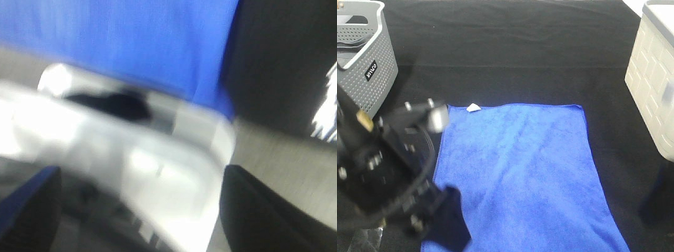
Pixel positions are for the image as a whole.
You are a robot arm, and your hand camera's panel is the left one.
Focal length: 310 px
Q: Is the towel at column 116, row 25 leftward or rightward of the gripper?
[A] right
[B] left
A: [B]
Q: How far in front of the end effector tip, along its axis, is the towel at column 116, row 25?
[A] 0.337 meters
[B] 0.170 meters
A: [B]
